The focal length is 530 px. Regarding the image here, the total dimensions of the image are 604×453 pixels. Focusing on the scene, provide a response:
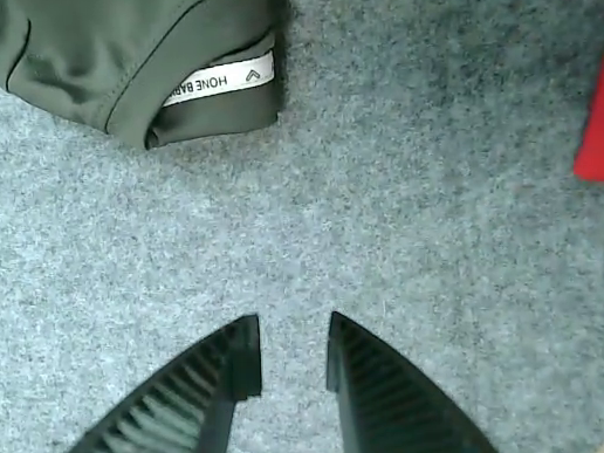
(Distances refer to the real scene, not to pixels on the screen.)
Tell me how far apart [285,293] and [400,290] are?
5.2 centimetres

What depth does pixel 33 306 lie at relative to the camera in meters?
0.272

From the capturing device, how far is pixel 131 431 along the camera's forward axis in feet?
0.294

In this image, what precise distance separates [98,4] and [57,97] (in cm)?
4.2

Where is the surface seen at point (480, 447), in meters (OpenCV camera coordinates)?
(0.029, 0.036, 0.086)

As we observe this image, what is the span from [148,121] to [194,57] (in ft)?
0.101

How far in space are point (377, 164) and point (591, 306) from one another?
101mm

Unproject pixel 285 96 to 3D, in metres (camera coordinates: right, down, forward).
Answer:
(-0.007, -0.054, 0.221)

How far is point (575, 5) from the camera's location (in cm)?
19.2

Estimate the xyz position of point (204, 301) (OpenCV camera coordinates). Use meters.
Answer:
(-0.047, 0.036, 0.249)

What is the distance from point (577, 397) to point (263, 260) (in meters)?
0.142

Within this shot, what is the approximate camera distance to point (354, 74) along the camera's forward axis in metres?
0.213

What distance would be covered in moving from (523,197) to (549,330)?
0.055 meters

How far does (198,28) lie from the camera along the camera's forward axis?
0.194m

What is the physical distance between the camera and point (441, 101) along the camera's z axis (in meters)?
0.208

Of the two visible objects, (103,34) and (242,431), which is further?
(242,431)

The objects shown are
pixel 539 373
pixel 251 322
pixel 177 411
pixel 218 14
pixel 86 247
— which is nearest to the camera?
pixel 177 411

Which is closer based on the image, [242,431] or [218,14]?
[218,14]

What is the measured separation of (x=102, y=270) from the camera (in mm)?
258

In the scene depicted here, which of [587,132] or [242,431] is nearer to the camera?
[587,132]

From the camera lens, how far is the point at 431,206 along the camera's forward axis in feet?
0.712

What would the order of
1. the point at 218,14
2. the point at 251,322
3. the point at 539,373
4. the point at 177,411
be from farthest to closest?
the point at 539,373 → the point at 218,14 → the point at 251,322 → the point at 177,411

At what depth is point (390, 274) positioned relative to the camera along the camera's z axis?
0.226 metres
